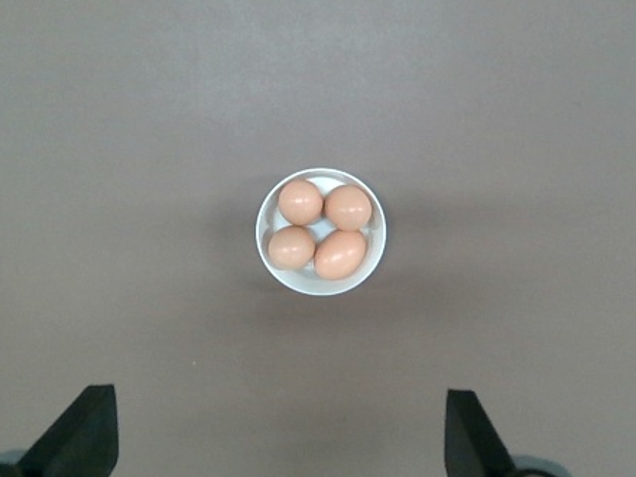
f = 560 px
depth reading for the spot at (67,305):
22.6 inches
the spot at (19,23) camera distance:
20.3 inches
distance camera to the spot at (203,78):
20.8 inches
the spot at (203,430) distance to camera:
23.8 inches
